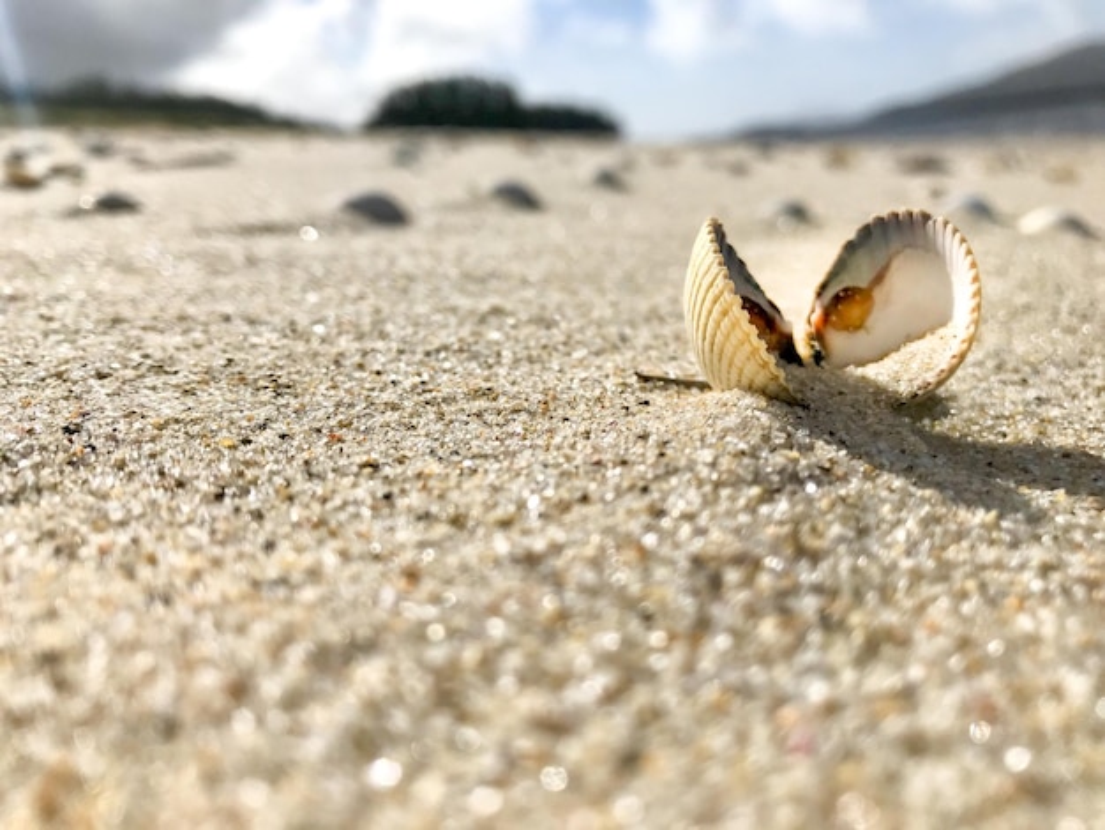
please estimate depth for the dark stone on sand seen at (106, 203)
Answer in centimeters.
about 76 cm

